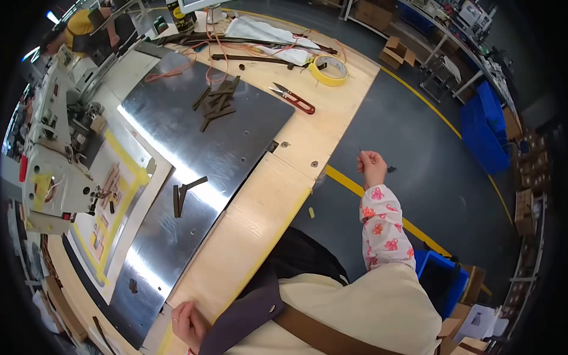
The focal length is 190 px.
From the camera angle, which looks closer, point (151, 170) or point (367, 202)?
point (151, 170)

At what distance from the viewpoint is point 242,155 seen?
1.089 feet

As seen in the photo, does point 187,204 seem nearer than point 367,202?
Yes

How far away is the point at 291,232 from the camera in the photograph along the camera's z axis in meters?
0.52

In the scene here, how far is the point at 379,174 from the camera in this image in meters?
0.39

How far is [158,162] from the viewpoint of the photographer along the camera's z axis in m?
0.32

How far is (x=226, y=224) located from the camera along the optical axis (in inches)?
12.23

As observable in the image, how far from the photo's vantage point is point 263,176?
0.34 metres

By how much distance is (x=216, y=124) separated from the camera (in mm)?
341

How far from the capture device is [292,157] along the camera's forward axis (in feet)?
1.13

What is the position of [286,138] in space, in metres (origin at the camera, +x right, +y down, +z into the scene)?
(0.005, -0.075, 0.354)

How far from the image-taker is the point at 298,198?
32.7 centimetres

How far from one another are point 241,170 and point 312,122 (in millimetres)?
170

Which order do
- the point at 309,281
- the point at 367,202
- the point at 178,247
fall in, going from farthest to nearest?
the point at 367,202 → the point at 309,281 → the point at 178,247

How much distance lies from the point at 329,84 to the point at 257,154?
24.5cm

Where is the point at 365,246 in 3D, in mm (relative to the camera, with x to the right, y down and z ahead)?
(182, 155, 364)

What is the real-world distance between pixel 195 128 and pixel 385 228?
44.1cm

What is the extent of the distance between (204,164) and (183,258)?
0.596 ft

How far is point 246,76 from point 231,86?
0.05 metres

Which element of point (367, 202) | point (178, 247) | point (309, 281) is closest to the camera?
point (178, 247)

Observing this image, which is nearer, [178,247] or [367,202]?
[178,247]

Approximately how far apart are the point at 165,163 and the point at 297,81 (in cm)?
33.8

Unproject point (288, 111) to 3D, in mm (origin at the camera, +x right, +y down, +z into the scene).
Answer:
(10, -132, 357)
